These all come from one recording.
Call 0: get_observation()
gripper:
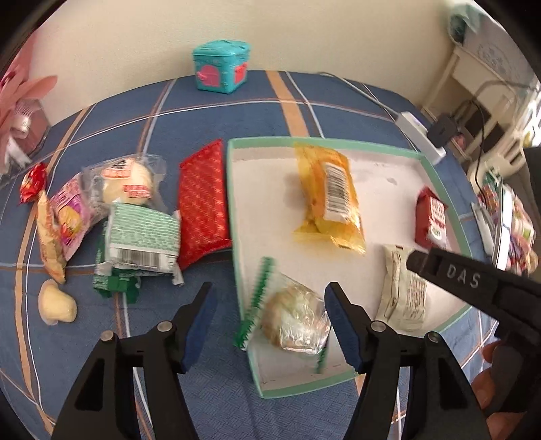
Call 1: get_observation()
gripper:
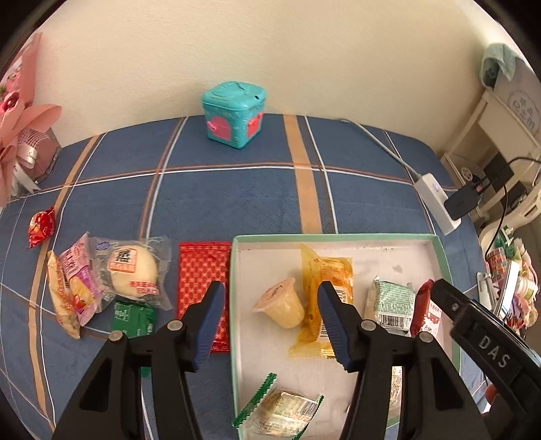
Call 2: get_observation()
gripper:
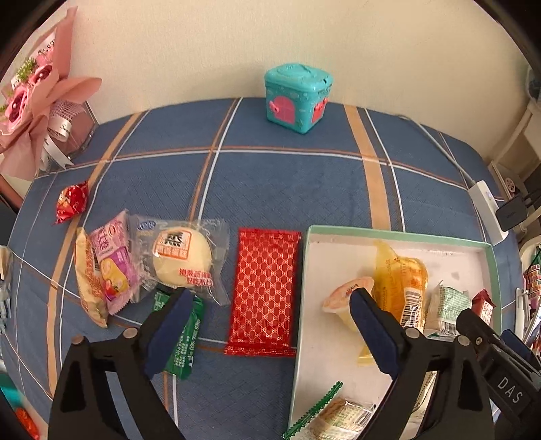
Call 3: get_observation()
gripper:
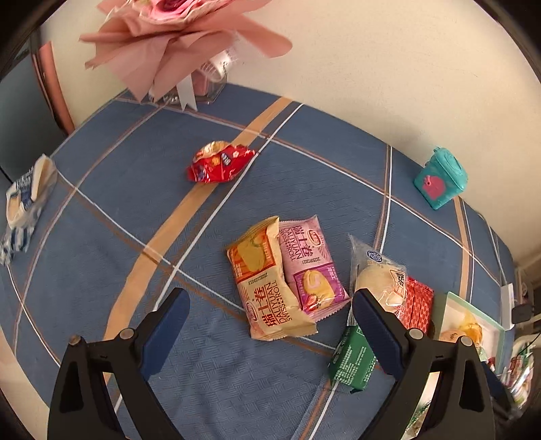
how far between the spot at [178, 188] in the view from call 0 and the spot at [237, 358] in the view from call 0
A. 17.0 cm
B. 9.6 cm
A
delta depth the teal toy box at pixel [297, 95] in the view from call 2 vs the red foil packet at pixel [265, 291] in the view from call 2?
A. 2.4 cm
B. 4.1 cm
B
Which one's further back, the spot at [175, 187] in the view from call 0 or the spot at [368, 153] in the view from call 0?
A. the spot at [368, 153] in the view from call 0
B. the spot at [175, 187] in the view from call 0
A
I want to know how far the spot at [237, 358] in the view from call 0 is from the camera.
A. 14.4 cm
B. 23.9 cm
A
